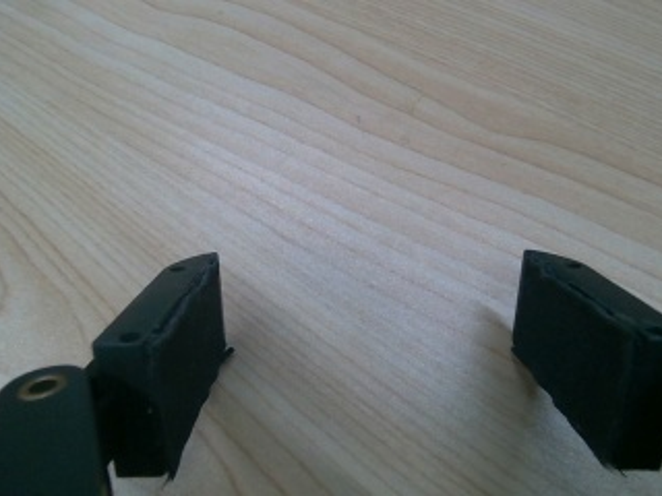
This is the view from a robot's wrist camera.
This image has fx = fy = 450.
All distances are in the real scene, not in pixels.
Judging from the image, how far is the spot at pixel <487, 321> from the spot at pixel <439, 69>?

91 mm

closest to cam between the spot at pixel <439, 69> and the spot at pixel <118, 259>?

the spot at pixel <118, 259>

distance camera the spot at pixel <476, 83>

151 mm

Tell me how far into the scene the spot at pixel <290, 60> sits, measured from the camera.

156 mm

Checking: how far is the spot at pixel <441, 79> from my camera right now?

152 mm

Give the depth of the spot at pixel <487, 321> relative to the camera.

109 mm

